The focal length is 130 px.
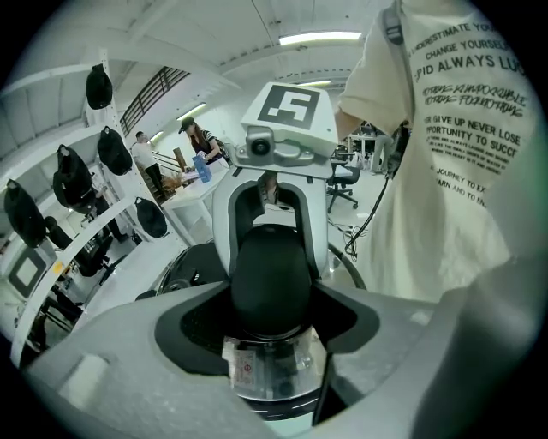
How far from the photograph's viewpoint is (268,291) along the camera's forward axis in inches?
3.43

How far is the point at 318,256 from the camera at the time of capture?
9.9 cm

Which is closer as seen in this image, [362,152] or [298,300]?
[298,300]

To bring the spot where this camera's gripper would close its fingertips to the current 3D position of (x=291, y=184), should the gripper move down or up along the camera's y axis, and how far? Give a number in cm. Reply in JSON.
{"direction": "up", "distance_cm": 8.4}

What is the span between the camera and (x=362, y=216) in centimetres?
145.3

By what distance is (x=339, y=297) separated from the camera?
0.070 m

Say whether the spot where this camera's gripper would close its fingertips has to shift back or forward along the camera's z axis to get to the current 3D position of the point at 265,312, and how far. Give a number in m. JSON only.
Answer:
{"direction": "back", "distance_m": 0.032}

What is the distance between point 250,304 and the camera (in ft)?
0.264

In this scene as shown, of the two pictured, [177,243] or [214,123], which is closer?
[177,243]

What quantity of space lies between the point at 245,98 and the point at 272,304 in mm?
4574

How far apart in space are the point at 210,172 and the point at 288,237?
164.3 cm

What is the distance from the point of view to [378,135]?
1834 mm

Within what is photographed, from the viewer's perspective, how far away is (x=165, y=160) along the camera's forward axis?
11.217ft

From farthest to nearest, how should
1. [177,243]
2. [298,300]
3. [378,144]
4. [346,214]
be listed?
1. [378,144]
2. [346,214]
3. [177,243]
4. [298,300]

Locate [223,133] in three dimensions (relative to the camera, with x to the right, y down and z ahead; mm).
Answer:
(-1432, -2611, 3479)

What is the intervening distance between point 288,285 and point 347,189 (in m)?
2.160

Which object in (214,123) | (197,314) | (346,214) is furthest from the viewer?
(214,123)

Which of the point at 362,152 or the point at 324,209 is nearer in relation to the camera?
the point at 324,209

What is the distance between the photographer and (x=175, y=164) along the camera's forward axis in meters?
3.434

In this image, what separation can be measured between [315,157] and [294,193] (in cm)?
4.4

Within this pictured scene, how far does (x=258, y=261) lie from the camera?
10.4 cm

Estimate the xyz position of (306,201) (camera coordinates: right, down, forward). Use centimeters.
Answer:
(3.3, -1.4, 11.3)

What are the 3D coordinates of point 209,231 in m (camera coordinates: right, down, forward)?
(-0.939, 0.209, 1.887)

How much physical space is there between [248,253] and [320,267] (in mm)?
62

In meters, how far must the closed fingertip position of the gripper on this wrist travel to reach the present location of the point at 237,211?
0.072

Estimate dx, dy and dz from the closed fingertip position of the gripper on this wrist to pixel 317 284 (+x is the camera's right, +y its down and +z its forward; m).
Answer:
(0.031, 0.002, -0.012)

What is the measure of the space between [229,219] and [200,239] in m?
1.879
